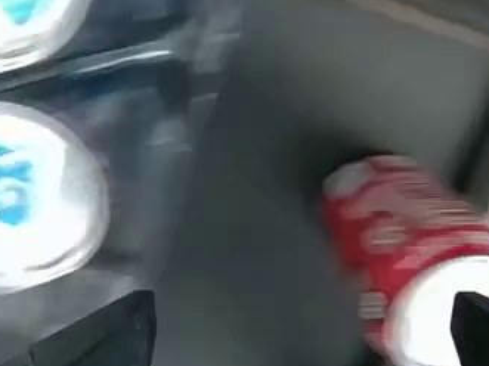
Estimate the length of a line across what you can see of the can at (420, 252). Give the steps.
Actual size ≈ 6.4 cm
Edges: (364, 326), (461, 200)
Size in pixels = sqrt((461 - 364)^2 + (326 - 200)^2) = 159 px
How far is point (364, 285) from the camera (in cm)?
18.5
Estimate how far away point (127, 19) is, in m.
0.236
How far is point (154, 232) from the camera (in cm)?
28.2
